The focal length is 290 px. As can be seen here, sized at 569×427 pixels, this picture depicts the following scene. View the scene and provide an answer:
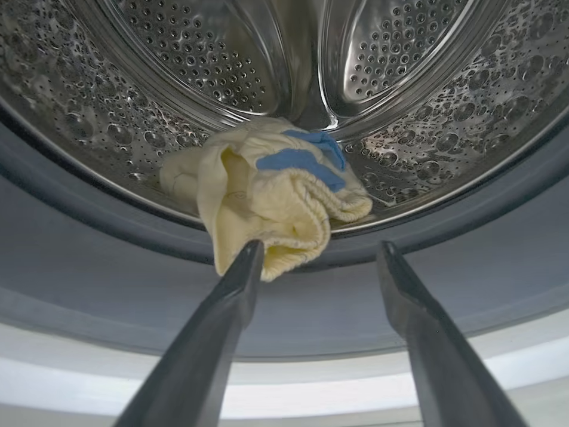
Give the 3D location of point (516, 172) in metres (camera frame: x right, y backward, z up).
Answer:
(0.134, -0.152, 0.023)

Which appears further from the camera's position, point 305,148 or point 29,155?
point 305,148

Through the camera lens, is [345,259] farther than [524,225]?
Yes

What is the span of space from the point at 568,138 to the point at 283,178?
156mm

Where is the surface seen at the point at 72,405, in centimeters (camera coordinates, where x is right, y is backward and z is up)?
(-12.3, -18.0, -11.2)

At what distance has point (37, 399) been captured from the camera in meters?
0.170

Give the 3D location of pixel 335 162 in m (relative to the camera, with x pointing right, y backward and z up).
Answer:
(0.048, -0.269, 0.048)

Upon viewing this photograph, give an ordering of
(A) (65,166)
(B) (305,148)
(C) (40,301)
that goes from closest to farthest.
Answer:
(C) (40,301)
(A) (65,166)
(B) (305,148)

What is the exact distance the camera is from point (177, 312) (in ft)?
0.495

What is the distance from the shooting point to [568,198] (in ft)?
0.408

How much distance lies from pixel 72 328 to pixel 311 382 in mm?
162

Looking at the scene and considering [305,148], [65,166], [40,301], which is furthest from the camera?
[305,148]

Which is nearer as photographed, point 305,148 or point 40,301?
point 40,301

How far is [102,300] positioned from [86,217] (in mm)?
49

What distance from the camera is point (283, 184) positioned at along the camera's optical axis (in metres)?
0.178

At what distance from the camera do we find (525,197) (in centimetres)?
14.3

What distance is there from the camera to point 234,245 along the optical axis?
18.5 cm

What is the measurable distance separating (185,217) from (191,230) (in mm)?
11

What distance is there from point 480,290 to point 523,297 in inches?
0.73

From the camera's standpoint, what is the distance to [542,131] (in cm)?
14.3

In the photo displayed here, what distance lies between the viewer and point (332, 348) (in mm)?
158

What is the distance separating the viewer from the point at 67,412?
179 mm
